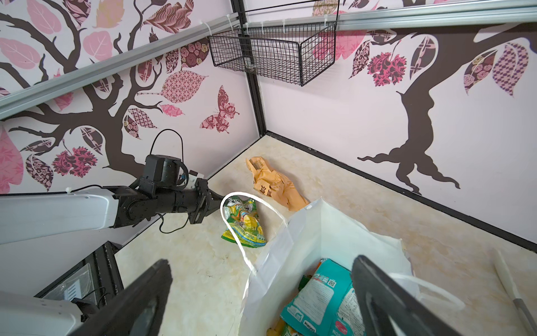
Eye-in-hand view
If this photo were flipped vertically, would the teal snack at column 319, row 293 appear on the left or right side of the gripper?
right

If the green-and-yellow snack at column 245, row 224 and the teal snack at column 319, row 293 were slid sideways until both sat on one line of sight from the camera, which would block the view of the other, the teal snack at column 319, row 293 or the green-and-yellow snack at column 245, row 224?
the teal snack

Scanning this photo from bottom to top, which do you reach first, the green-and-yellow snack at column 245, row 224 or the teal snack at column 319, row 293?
the teal snack

